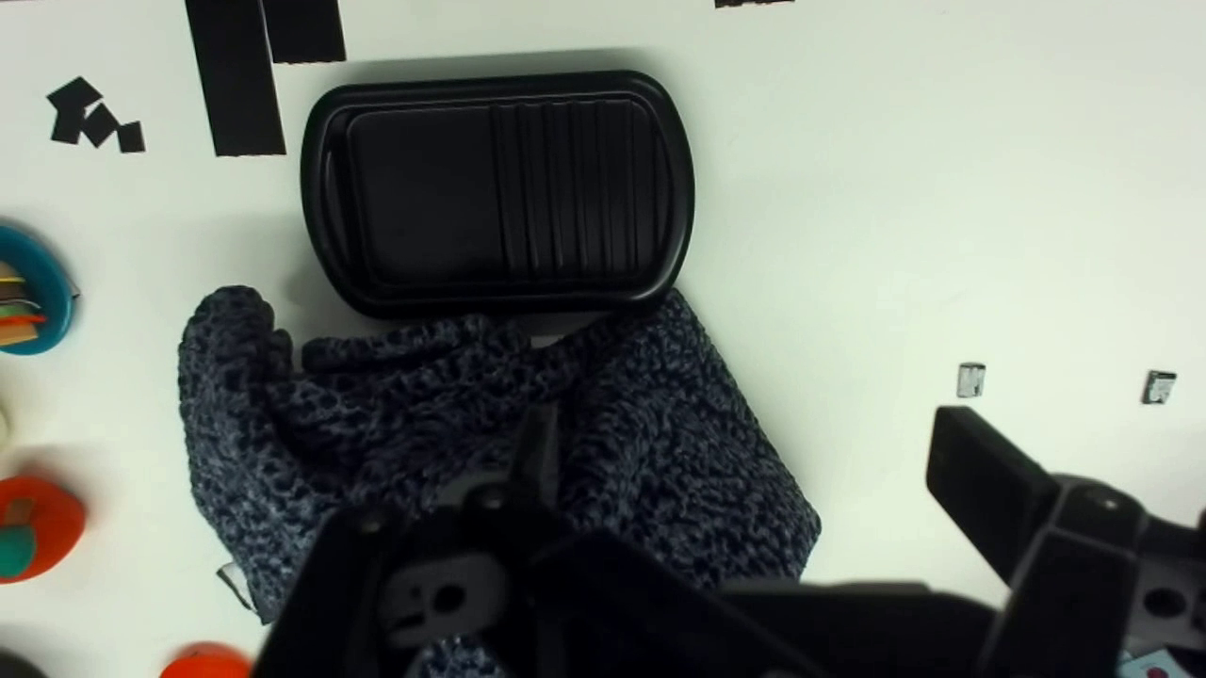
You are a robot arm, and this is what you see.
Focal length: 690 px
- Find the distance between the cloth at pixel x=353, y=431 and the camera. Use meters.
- Depth: 0.386 m.
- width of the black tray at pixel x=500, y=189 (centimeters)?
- That'd be about 15.2 cm.
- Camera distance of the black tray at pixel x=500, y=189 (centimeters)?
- It's roughly 47.8 cm from the lens.
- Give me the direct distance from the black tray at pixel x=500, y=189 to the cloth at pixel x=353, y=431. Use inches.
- approx 7.6 in
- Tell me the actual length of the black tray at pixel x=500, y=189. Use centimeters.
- That's around 25.8 cm.
